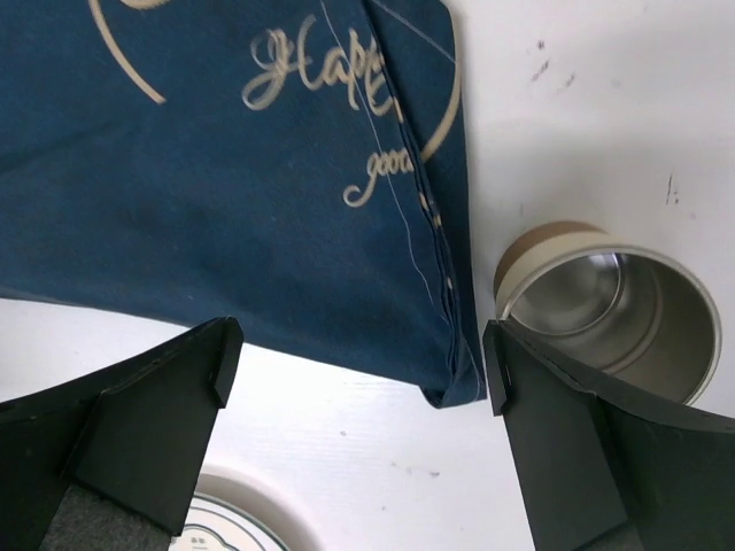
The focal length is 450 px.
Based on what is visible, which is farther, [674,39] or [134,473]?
[674,39]

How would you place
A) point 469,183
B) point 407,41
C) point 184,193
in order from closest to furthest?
point 407,41 → point 469,183 → point 184,193

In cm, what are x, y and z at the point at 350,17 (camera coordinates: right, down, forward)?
(-1.3, -11.8, 20.8)

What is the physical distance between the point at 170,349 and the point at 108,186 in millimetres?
202

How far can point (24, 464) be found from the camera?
0.064m

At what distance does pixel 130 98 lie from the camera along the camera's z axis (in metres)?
0.250

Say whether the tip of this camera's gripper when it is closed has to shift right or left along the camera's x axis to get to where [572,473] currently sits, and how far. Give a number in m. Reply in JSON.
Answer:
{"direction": "right", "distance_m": 0.044}

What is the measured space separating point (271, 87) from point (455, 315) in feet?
0.496

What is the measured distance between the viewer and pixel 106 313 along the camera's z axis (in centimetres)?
29.2

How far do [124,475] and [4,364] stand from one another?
325 mm

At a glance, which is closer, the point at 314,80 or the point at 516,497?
the point at 314,80

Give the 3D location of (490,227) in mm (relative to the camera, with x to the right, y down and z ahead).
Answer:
(59, -23, 237)

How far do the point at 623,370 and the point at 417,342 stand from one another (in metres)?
0.098

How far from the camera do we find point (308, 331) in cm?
25.0

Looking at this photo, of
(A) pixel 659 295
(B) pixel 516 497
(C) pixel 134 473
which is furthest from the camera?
(B) pixel 516 497

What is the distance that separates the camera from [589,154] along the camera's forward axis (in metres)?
0.219

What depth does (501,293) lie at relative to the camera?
187 millimetres

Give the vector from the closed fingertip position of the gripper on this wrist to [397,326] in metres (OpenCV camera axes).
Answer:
(0.017, 0.011, 0.099)

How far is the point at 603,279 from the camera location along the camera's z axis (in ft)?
0.768

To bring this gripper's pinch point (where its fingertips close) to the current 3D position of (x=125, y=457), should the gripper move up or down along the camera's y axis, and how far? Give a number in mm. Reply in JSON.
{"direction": "down", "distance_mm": 18}

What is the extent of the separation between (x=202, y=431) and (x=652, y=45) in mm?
241

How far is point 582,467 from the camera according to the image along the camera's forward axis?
0.084 meters

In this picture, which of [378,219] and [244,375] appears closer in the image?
[378,219]

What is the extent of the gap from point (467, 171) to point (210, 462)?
263 millimetres

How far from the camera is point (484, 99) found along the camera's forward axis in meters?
0.221

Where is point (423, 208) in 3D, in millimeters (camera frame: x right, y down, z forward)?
(22, -31, 217)

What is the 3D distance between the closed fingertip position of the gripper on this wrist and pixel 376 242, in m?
0.106
